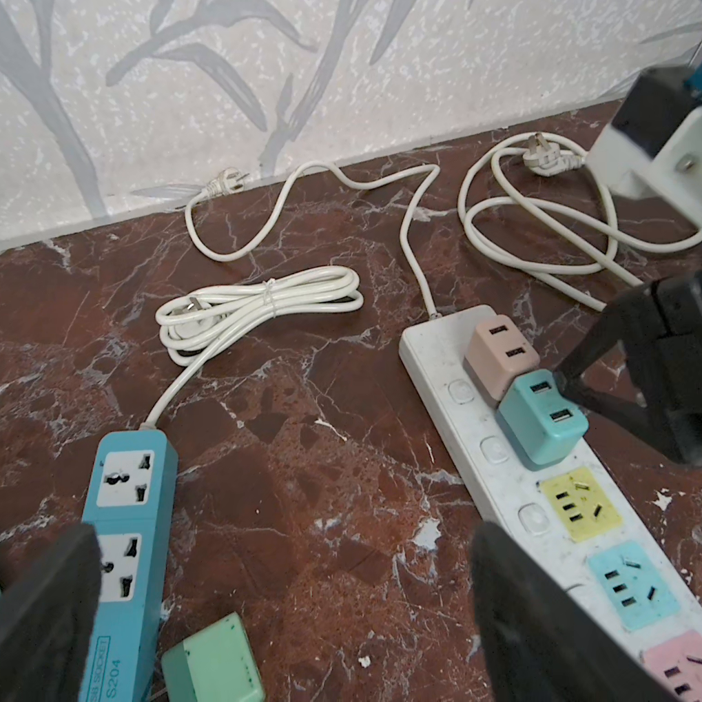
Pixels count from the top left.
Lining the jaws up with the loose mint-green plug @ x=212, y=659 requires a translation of 3.8 cm left and 19.4 cm down.
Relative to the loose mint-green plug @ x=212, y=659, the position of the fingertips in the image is higher.
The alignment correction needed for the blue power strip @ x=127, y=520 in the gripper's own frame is 9.8 cm left and 16.9 cm down.
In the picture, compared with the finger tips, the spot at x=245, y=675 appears lower.
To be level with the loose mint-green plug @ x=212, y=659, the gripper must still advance 7.9 cm.
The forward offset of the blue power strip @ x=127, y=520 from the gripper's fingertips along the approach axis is 14.1 cm.
